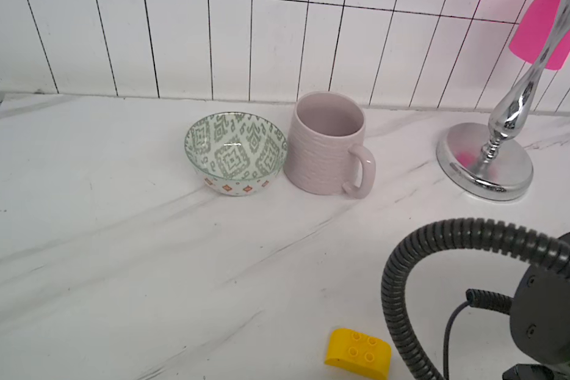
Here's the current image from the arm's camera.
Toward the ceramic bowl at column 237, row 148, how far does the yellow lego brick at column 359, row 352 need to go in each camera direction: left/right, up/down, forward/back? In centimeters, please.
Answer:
left by 14.3 centimetres, up by 20.6 centimetres, forward by 13.3 centimetres
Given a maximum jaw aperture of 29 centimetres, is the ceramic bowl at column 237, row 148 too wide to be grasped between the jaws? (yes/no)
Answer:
no
